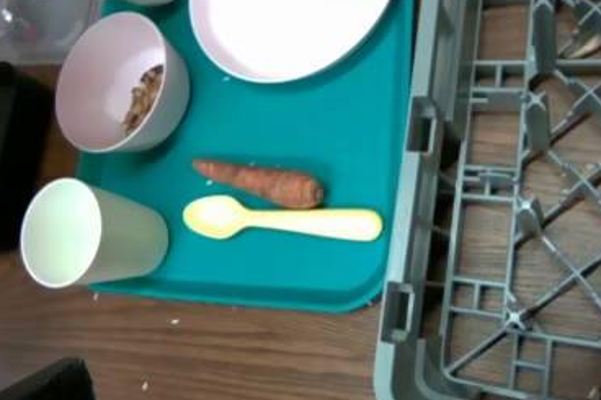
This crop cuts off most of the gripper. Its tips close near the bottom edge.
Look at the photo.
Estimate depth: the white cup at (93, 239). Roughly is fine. 36 centimeters
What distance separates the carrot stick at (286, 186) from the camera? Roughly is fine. 38 centimeters
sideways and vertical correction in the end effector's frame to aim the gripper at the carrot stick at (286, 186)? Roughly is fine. left: 4 centimeters, down: 8 centimeters
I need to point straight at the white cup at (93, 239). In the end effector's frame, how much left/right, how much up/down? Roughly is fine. left: 17 centimeters, down: 11 centimeters
